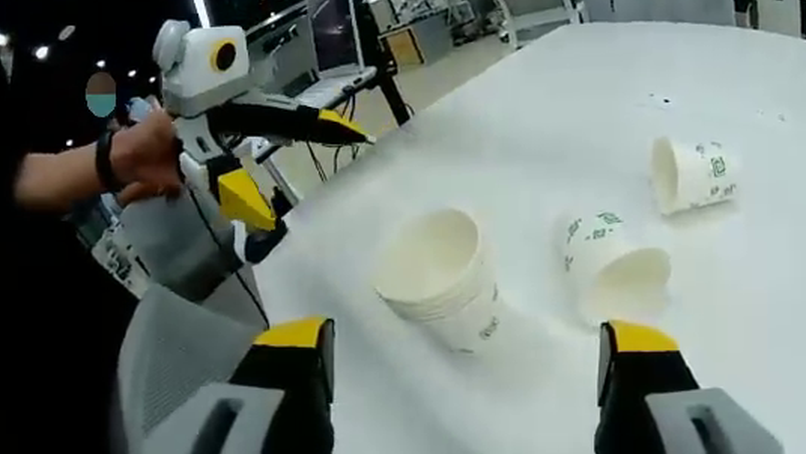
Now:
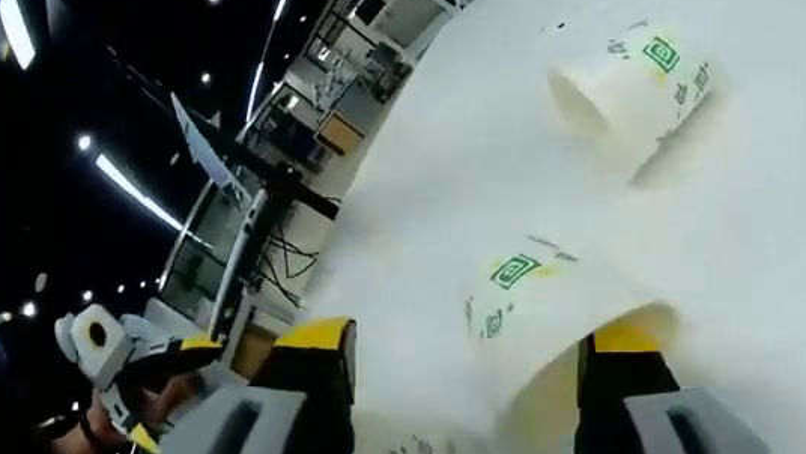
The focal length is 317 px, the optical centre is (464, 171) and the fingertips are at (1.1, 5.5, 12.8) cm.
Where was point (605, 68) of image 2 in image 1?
[689, 155]
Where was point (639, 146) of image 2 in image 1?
[682, 201]
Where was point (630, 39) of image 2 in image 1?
[708, 149]
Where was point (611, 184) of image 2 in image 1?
[650, 210]
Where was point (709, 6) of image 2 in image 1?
[760, 157]
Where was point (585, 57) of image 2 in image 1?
[683, 142]
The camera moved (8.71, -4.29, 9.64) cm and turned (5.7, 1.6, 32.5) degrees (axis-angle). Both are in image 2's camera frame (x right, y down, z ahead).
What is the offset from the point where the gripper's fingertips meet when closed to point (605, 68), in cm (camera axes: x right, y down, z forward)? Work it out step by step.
Match in image 1: (689, 155)
Lens distortion: too large to triangulate
Depth by eye ≈ 13.4 cm
Right of the camera ≈ 6.6 cm
Down from the camera ≈ -4.9 cm
From the fingertips = (right, down, depth) - fingertips = (6.6, -4.9, 13.4) - (1.1, 5.5, 12.8) = (5.5, -10.4, 0.6) cm
Would closing now pinch that exact spot? no
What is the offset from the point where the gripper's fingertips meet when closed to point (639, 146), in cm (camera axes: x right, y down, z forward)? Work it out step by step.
Match in image 1: (682, 201)
Lens distortion: too large to triangulate
Depth by eye ≈ 13.4 cm
Right of the camera ≈ 8.3 cm
Down from the camera ≈ -1.2 cm
From the fingertips = (right, down, depth) - fingertips = (8.3, -1.2, 13.4) - (1.1, 5.5, 12.8) = (7.2, -6.7, 0.6) cm
Would closing now pinch that exact spot? no
